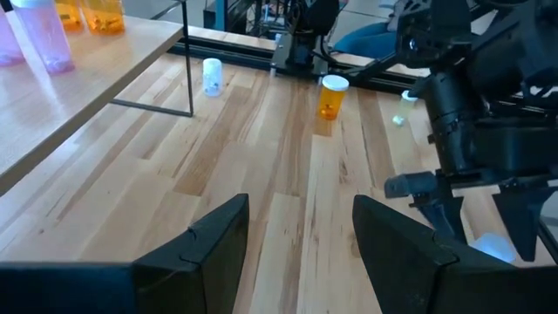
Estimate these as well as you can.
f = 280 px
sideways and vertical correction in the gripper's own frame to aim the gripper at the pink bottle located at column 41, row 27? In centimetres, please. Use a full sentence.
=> The sideways and vertical offset from the gripper's axis to the pink bottle located at column 41, row 27 is 20.9 centimetres left and 7.9 centimetres up.
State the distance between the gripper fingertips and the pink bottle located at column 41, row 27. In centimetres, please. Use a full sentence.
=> The gap between the jaw tips and the pink bottle located at column 41, row 27 is about 27.3 centimetres.
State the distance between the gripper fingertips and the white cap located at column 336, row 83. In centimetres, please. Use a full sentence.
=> The gap between the jaw tips and the white cap located at column 336, row 83 is about 41.9 centimetres.
